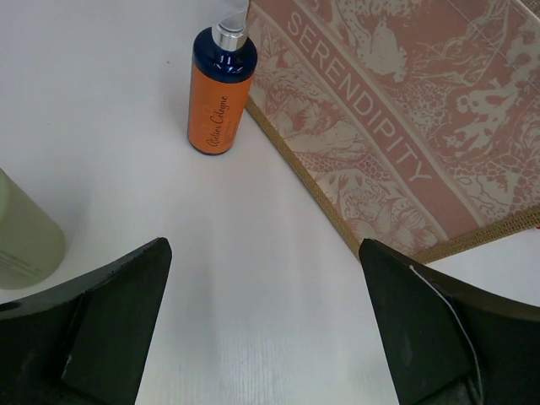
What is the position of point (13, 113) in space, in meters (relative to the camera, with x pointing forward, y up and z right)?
(0.344, 0.098, -0.273)

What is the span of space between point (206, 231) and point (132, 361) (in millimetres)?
242

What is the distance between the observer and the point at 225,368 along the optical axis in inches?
12.01

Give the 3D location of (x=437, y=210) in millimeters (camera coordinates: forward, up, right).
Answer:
(286, -4, 145)

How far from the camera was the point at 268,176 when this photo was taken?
39.6 centimetres

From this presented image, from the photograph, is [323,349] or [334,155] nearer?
[323,349]

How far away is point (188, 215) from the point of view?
1.153 feet

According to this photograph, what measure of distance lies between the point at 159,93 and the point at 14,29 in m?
0.179

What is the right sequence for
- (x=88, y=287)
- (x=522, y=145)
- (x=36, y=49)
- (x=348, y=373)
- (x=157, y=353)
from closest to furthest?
(x=88, y=287), (x=522, y=145), (x=157, y=353), (x=348, y=373), (x=36, y=49)

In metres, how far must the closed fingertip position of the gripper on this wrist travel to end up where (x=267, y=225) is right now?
0.222

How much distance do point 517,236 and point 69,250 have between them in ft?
1.854

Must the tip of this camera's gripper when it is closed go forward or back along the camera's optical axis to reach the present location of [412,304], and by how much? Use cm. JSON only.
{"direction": "back", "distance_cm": 5.1}

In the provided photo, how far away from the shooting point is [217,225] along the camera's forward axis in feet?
1.167

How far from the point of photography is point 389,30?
25.1cm

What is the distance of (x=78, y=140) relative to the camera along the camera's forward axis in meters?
0.351

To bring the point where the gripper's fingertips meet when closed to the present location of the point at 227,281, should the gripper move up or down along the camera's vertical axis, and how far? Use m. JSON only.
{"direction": "down", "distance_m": 0.058}

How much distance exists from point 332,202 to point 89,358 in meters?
0.334

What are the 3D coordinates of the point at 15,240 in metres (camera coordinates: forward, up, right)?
(0.214, -0.023, -0.169)

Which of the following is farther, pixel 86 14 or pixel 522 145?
pixel 86 14

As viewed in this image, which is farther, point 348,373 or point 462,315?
point 348,373

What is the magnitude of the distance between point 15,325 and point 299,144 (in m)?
0.363

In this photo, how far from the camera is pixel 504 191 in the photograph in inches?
9.16

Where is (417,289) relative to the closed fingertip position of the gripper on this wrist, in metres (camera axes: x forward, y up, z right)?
(-0.055, -0.005, 0.044)

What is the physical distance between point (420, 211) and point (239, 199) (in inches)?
7.44

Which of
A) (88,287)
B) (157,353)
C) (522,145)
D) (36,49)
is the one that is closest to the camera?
(88,287)

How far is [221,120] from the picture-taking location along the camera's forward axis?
322 millimetres

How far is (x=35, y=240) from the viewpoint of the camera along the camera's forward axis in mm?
240
